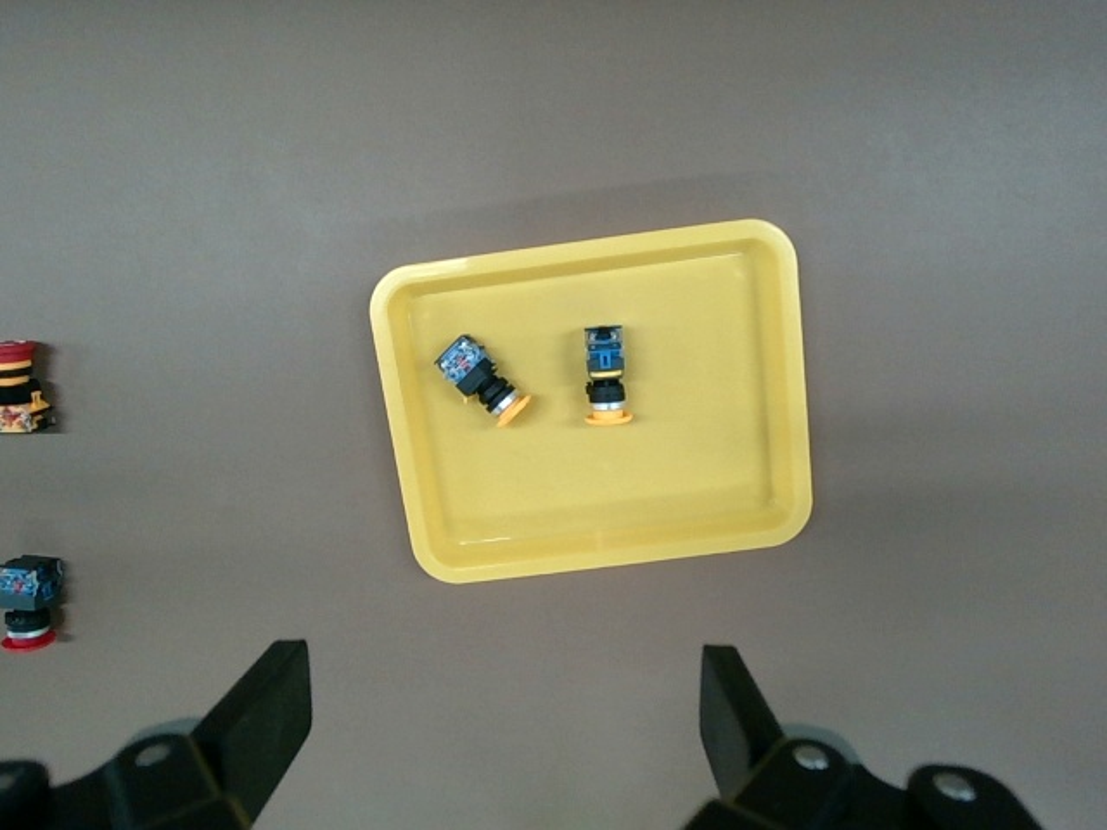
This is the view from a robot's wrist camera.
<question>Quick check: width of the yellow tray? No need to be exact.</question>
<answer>13 in</answer>
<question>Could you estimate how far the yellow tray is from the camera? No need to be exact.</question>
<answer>22 in</answer>
